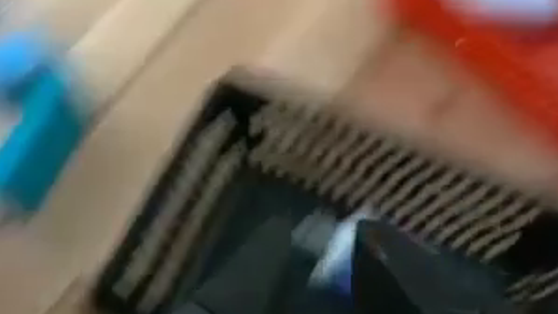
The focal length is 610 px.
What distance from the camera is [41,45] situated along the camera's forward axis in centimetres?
30.2

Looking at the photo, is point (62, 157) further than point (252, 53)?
No

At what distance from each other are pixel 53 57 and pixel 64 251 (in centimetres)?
10.1

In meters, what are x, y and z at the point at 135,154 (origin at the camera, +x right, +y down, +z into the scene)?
(-0.070, -0.002, 0.293)

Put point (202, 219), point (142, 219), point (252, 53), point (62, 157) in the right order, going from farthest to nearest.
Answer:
point (252, 53) > point (62, 157) > point (202, 219) > point (142, 219)

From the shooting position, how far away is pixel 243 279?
0.08 metres

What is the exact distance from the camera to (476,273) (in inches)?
10.32

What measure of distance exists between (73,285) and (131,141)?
7.3cm

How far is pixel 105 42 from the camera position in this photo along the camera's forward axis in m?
0.32

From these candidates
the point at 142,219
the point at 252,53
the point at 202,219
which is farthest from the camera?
the point at 252,53

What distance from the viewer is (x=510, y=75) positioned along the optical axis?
10.87 inches

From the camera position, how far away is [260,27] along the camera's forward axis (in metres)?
0.32

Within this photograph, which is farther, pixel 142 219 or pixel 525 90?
pixel 525 90

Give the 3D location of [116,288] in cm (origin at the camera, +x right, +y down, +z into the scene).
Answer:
(-6.0, 4.8, 22.1)

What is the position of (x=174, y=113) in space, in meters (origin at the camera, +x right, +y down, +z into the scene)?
(-0.053, -0.022, 0.303)

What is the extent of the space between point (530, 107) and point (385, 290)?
225 mm

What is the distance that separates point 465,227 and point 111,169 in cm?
16.4

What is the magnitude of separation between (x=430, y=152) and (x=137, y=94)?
0.502 feet

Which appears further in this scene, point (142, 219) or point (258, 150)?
point (258, 150)

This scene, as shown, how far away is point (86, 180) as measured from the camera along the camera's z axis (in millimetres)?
288

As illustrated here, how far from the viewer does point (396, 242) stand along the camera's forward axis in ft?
0.31

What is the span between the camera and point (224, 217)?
0.28 m

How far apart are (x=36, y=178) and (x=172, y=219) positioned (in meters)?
0.07
